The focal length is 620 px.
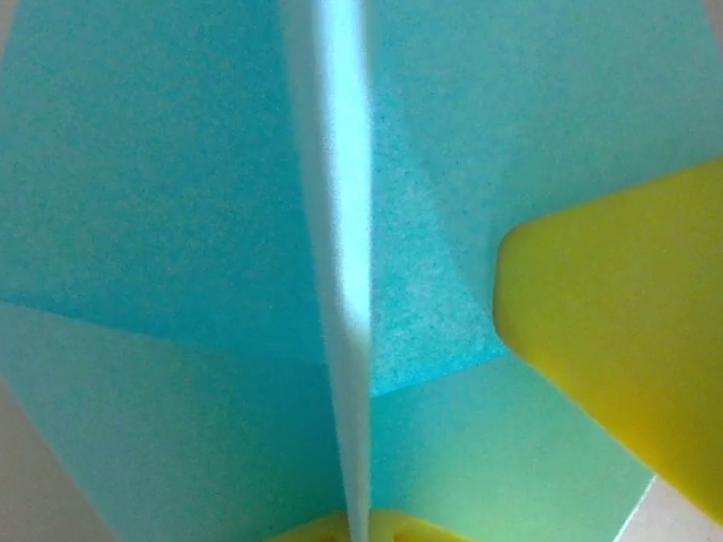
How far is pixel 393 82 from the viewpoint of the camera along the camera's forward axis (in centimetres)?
10.0

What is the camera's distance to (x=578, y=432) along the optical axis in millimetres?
115

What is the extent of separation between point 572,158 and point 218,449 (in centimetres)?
7.8

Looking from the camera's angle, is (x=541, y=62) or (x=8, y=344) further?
(x=541, y=62)

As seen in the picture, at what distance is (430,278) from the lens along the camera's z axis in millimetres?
103

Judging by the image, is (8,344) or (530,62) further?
(530,62)

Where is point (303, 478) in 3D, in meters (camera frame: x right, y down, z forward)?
(-0.010, 0.034, 0.100)

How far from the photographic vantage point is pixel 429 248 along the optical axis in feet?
0.337

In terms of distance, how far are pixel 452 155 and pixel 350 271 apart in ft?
0.084

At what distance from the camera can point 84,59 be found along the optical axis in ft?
0.281

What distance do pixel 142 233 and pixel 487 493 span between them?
0.241ft

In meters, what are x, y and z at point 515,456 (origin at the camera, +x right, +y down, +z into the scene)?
(0.028, 0.034, 0.110)

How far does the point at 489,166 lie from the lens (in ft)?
0.346

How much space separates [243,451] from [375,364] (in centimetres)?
2.5

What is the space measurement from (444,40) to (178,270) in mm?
56

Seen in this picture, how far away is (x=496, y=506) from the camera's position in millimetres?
110

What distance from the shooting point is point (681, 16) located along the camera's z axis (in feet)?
0.401

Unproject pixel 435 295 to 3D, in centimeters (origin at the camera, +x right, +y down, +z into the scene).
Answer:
(1.2, 0.4, 10.3)

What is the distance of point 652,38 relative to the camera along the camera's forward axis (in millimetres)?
118

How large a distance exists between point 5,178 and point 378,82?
0.182 ft
